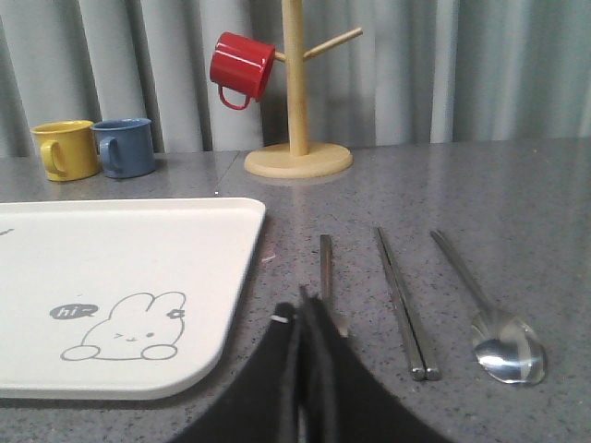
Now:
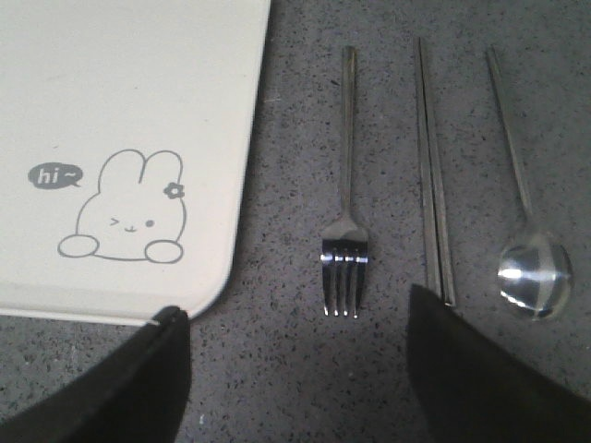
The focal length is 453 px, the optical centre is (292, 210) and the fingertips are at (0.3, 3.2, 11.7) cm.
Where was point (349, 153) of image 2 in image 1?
[329, 285]
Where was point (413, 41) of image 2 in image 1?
[373, 230]
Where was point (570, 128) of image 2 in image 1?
[510, 266]
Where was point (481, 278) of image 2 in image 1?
[460, 357]
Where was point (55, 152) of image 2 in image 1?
[78, 298]
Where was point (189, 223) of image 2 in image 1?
[186, 333]
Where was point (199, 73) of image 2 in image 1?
[206, 251]
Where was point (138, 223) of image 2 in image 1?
[140, 335]
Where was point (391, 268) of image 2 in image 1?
[373, 354]
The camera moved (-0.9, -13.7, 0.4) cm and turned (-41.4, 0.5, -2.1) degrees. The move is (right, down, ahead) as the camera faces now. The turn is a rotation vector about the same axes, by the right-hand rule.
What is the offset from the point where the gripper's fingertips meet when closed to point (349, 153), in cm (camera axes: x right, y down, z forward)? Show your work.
Same point in image 1: (329, 285)
Lens distortion: small
With the camera's turn undone = (329, 285) rotated by (41.4, -0.5, 2.1) degrees = (334, -71)
Parallax in y = -71 − 153 = -224 px
Pixels from centre = -71 − 210 = -281 px
Depth = (focal length × move down − pixels from centre × move ahead) / parallax = (453 × (-13.7) − (-281) × 0.4) / (-224) = (-6206.1 − (-112.4)) / (-224) = -6093.7 / (-224) = 27.2 cm
Right of the camera = (x − centre x) × depth / focal length = (349 − 292) × 27.2 / 453 = 3.4 cm
Down from the camera = (y − centre y) × depth / focal length = (153 − 210) × 27.2 / 453 = -3.4 cm
From the fingertips = (right, down, depth) − fingertips = (3.4, -3.4, 27.2) − (0.3, 3.2, 11.7) = (3.1, -6.6, 15.5) cm
Between the fingers? no
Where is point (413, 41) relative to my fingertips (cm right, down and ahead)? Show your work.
Same point in image 1: (373, 230)
Lens distortion: small
With the camera's turn undone = (373, 230) rotated by (41.4, -0.5, 2.1) degrees = (397, -150)
Parallax in y = -150 − 41 = -191 px
Pixels from centre = -150 − 210 = -360 px
Depth = (focal length × move down − pixels from centre × move ahead) / parallax = (453 × (-13.7) − (-360) × 0.4) / (-191) = (-6206.1 − (-144)) / (-191) = -6062.1 / (-191) = 31.7 cm
Right of the camera = (x − centre x) × depth / focal length = (413 − 292) × 31.7 / 453 = 8.5 cm
Down from the camera = (y − centre y) × depth / focal length = (41 − 210) × 31.7 / 453 = -11.8 cm
From the fingertips = (right, down, depth) − fingertips = (8.5, -11.8, 31.7) − (0.3, 3.2, 11.7) = (8.2, -15.0, 20.0) cm
Between the fingers? no
